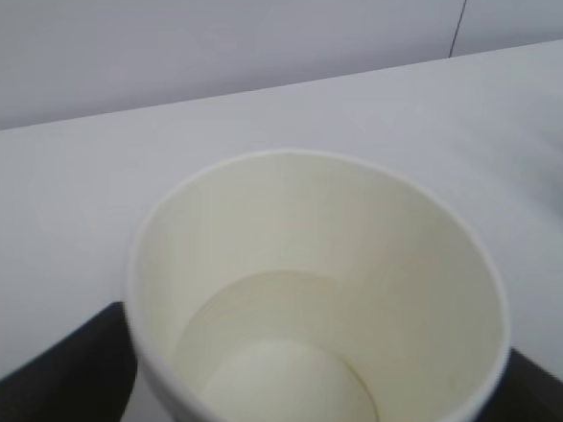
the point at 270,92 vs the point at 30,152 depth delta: 0.08 m
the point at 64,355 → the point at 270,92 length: 0.27 m
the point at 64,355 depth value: 0.09 m
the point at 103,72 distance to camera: 0.29 m
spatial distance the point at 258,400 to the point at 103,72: 0.23 m
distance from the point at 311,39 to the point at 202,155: 0.15 m
